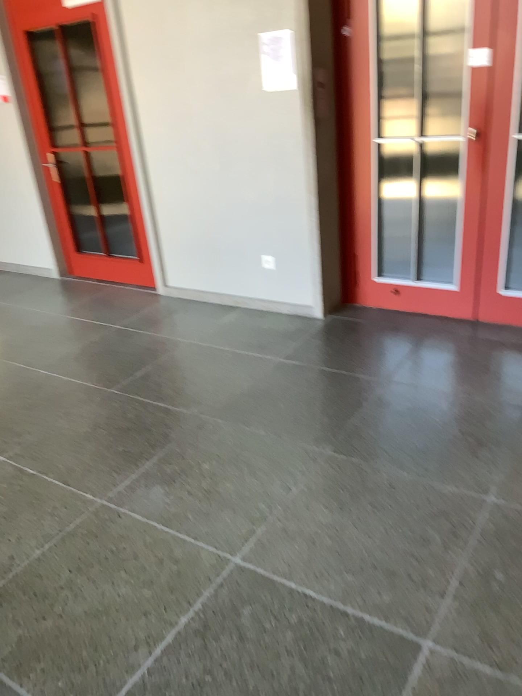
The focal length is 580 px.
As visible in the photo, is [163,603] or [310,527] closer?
[163,603]

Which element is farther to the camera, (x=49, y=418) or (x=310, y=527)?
(x=49, y=418)

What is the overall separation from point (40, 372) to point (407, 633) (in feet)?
8.62

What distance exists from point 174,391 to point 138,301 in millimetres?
1552

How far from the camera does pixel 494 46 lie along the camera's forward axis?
294cm

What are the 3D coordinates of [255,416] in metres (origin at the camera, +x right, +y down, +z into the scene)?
(-0.02, 0.37, 2.85)

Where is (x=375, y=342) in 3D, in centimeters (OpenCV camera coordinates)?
(69, 1, 345)

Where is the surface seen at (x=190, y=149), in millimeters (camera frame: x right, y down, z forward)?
(-474, -1303, 3947)

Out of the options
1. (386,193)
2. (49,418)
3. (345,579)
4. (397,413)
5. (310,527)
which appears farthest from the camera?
(386,193)

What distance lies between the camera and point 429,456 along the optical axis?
241cm

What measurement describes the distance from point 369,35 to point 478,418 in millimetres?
2217

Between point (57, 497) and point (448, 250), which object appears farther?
point (448, 250)

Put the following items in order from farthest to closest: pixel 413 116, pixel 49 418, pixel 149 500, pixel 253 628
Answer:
pixel 413 116 > pixel 49 418 > pixel 149 500 > pixel 253 628

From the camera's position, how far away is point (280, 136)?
11.6 ft

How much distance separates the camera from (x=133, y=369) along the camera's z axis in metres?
3.42

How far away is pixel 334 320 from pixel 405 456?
59.3 inches

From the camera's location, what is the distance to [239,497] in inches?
90.6

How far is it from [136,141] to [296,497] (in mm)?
2997

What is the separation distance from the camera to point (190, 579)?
1.94 m

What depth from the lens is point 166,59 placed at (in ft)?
12.4

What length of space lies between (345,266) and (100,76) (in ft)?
7.51

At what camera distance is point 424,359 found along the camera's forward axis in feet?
10.5

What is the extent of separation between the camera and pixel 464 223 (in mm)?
3354
